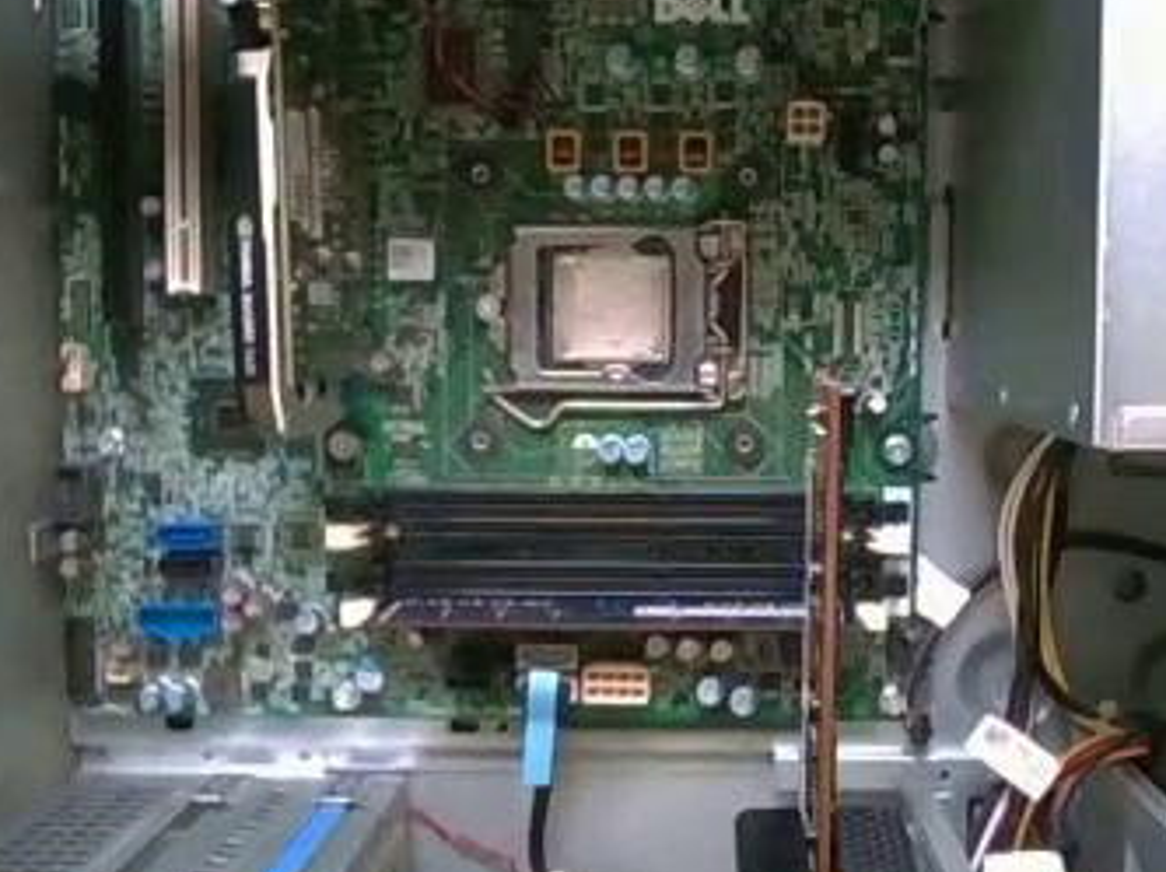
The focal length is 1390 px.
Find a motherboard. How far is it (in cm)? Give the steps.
Position in the image: (481, 243)
Endpoints: (62, 261), (924, 266)
Span in the image = √((924 - 62)² + (266 - 261)²) = 862 px
Real span ≈ 24.3 cm
Distance from the camera = focal length × real span / span in the image = 1390 × 24.3 / 862 = 39.2 cm
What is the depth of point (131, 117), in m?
0.38
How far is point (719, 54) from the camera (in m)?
0.39
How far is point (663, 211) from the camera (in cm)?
38.8
